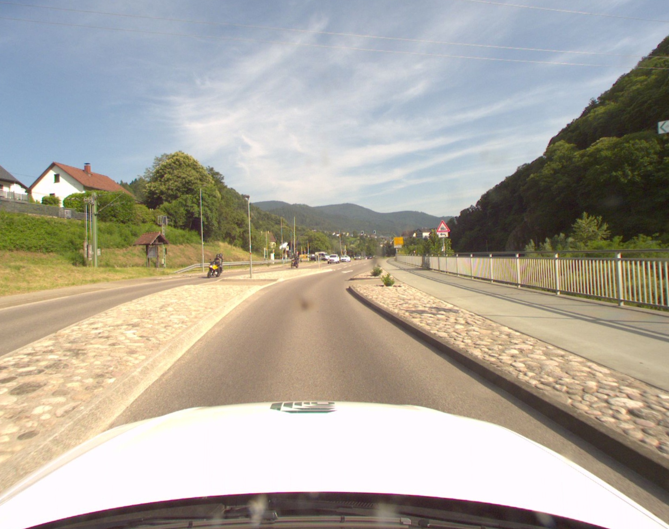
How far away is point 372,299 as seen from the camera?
41.5 feet

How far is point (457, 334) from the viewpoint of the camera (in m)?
6.62

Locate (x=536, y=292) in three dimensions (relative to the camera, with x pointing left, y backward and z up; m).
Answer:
(-6.08, -12.66, -0.81)

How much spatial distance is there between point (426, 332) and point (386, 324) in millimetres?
1602

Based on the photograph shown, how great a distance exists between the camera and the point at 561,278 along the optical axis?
37.2ft

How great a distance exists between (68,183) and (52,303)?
5134 cm

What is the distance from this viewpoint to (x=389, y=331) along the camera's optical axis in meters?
7.73

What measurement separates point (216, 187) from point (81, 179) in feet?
81.6

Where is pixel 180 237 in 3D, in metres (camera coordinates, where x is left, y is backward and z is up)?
(25.82, -63.45, 4.36)

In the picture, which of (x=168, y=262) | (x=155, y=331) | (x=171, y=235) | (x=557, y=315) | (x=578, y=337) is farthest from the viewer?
(x=171, y=235)

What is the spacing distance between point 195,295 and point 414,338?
9.34 metres

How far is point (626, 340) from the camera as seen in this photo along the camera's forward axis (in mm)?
5879

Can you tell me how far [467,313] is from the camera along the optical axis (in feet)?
30.0

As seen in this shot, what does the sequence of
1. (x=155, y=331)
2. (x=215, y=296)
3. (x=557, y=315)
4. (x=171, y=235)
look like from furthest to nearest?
(x=171, y=235) → (x=215, y=296) → (x=557, y=315) → (x=155, y=331)

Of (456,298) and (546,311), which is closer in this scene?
(546,311)

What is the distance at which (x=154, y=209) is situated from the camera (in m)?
69.1

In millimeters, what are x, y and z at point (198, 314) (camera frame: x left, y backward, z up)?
(3235, -9075, -1155)

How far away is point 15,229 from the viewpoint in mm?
35989

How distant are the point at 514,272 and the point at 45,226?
4556 cm

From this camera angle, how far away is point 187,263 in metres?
56.0

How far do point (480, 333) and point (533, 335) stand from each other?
2.48ft

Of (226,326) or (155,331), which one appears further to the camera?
(226,326)
